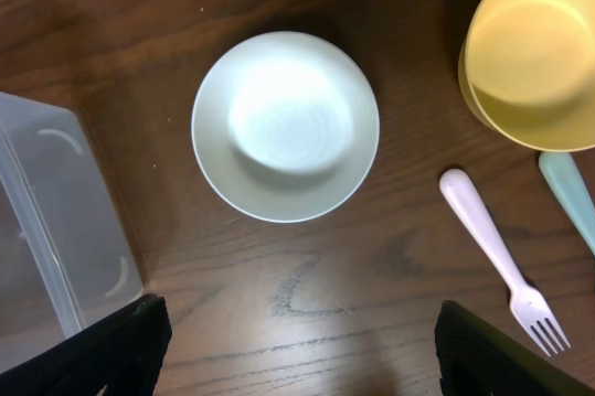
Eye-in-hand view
<question>After giving the photo a quarter turn to the left, is the gripper below or above the yellow cup?</question>
<answer>below</answer>
<question>Does the yellow cup appear somewhere other than right of the photo's centre?</question>
<answer>no</answer>
